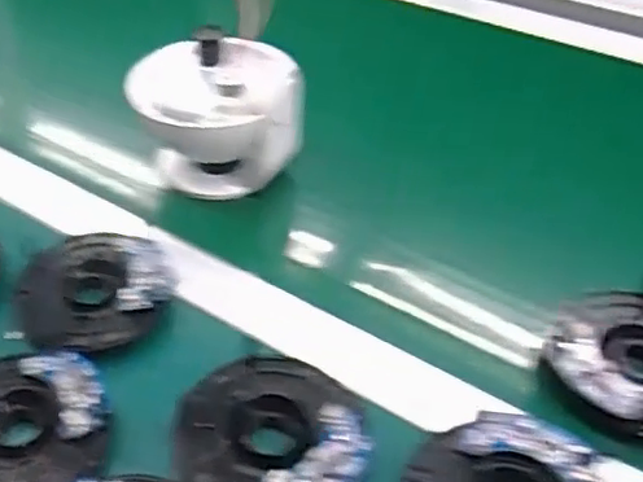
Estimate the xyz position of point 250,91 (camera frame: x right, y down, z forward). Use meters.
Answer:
(-0.050, -0.103, 0.539)

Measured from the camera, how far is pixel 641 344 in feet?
1.584

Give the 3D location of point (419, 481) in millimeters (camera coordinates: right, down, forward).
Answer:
(48, 123, 407)

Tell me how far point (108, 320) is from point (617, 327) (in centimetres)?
30.4

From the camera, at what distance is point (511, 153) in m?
1.096

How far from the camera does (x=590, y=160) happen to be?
1057 millimetres

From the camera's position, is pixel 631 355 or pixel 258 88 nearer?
pixel 631 355

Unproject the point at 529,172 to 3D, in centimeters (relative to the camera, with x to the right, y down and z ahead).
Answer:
(26.8, -8.9, 109.1)

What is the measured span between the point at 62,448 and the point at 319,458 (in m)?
0.140

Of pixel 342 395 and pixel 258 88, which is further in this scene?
pixel 258 88

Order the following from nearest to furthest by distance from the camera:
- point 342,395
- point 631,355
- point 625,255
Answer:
point 342,395
point 631,355
point 625,255

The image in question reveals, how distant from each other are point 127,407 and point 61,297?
0.319 feet

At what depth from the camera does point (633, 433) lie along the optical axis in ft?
1.517

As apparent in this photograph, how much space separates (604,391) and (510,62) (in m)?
0.710

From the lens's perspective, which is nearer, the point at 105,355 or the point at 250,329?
the point at 105,355

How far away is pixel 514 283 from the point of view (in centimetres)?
111.6

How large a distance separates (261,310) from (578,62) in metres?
0.666

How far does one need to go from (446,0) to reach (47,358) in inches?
31.01

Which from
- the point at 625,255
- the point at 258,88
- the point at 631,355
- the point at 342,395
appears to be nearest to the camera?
the point at 342,395

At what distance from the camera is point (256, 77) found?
1.787 feet

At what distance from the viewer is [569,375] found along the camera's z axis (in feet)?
1.524

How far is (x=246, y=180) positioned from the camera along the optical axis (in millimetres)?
590

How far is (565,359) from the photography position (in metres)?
0.472
